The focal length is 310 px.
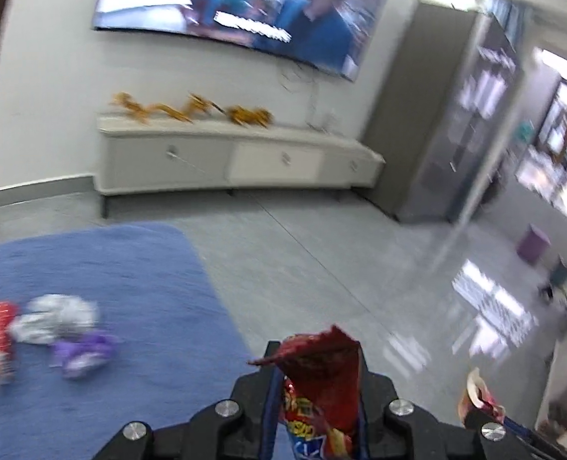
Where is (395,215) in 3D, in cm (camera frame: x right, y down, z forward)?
(81.2, -11.9, 214.6)

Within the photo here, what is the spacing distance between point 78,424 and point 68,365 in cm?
5.6

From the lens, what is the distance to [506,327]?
4.524 ft

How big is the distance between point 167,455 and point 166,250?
0.405 meters

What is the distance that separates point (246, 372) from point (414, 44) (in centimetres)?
236.0

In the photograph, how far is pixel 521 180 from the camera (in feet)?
10.191

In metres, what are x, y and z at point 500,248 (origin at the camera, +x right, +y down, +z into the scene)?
(2.271, 0.125, 2.660)

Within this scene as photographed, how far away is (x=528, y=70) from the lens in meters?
1.842

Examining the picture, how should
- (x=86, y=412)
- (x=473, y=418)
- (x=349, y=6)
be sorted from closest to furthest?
(x=473, y=418)
(x=86, y=412)
(x=349, y=6)

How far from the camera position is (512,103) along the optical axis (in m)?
2.033

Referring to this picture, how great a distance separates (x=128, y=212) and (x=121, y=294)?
1.129 meters

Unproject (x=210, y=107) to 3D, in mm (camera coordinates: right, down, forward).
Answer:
(-379, -628, 1455)

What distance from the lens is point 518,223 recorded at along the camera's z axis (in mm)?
3132

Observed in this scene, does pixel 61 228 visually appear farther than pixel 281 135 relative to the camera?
No

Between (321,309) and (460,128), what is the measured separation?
1.762 meters

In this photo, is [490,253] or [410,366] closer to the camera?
[410,366]

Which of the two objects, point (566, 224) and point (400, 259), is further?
point (566, 224)

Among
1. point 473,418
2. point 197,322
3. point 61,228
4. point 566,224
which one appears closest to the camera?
point 473,418

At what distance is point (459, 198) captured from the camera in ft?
8.416

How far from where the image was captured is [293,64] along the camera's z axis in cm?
163.6

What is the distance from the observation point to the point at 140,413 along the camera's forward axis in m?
0.225

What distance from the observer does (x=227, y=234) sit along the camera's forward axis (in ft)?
4.595

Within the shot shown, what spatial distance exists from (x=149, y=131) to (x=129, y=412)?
3.882 ft
